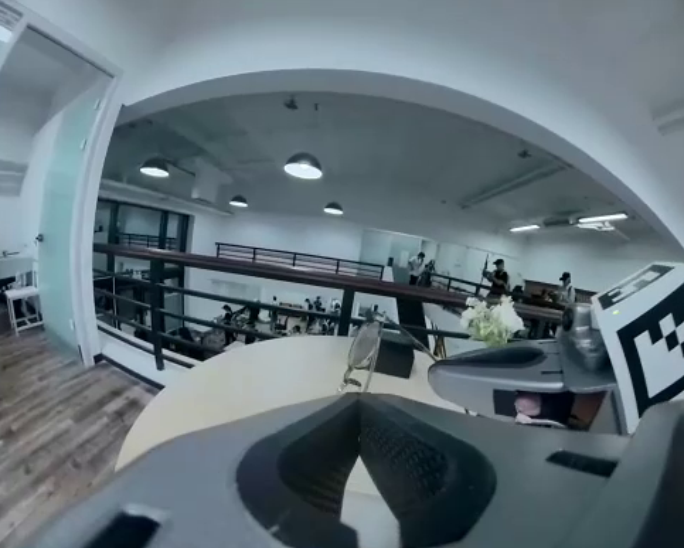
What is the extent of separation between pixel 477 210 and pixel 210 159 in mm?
7311

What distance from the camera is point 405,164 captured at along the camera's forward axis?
4.343 m

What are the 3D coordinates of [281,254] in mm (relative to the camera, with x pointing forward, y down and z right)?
(6200, -592, -1789)

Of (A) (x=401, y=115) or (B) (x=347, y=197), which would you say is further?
(B) (x=347, y=197)

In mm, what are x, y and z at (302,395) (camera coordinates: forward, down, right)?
(468, 293, -99)

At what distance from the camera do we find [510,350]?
143mm

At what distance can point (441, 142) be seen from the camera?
3212 millimetres

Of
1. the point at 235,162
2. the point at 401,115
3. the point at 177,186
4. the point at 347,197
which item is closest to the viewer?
the point at 401,115

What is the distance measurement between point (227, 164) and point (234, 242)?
2247 millimetres

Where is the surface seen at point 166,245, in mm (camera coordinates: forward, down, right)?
(4715, -787, -4538)

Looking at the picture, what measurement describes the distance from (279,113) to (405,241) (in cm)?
473.4

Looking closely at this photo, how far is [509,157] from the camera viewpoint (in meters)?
2.974

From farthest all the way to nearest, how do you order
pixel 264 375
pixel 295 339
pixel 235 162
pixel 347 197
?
pixel 347 197
pixel 235 162
pixel 295 339
pixel 264 375

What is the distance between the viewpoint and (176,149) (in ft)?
11.481

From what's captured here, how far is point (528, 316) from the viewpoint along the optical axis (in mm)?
976

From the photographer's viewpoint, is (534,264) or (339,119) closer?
(339,119)

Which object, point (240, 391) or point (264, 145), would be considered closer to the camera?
point (240, 391)

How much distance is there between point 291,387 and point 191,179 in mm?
5000

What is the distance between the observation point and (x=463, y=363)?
14.9cm

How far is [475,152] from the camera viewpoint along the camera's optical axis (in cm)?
320.0

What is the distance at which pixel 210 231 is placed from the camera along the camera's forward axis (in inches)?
226.93

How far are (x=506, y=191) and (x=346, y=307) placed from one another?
519.9 cm

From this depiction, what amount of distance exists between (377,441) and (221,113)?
14.269ft
